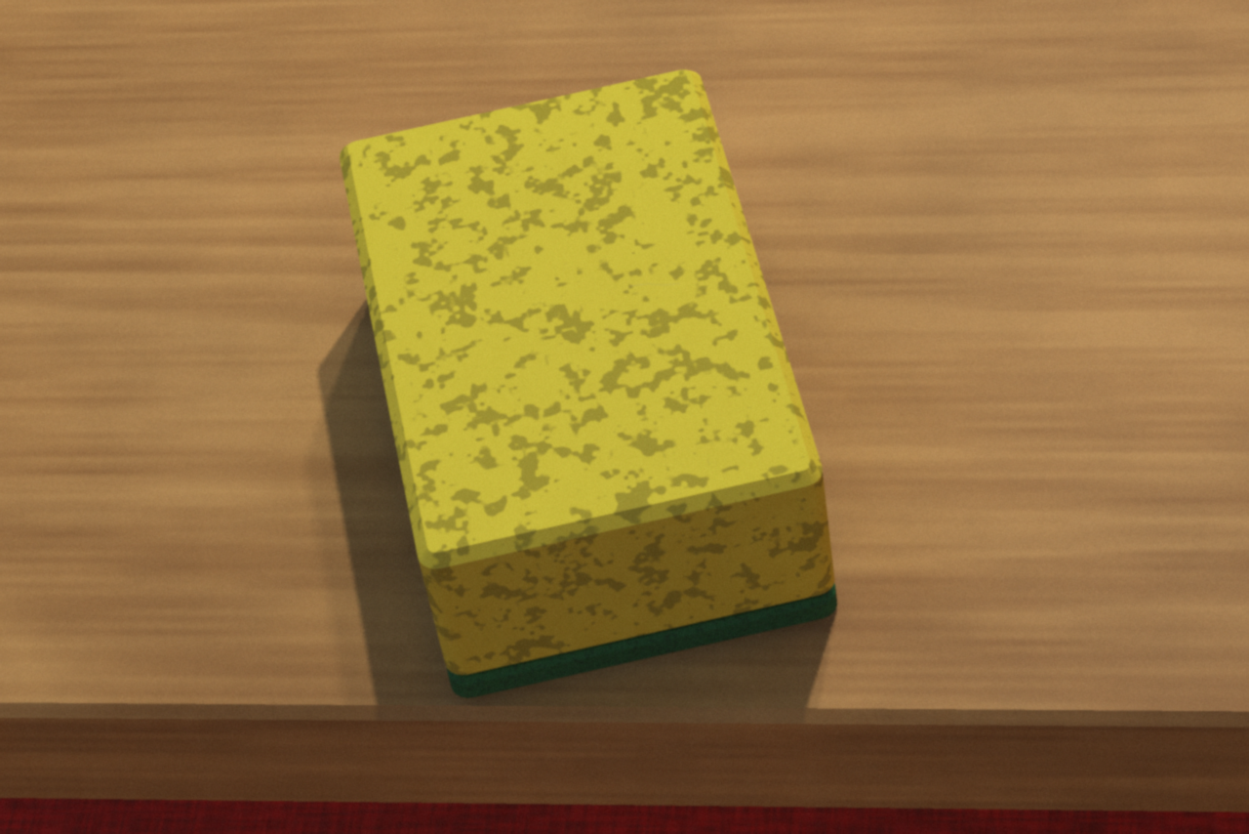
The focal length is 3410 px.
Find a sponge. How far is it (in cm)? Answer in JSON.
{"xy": [586, 385], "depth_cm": 61.2}
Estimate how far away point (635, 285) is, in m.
0.627
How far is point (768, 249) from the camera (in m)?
0.686
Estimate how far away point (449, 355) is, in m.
0.621
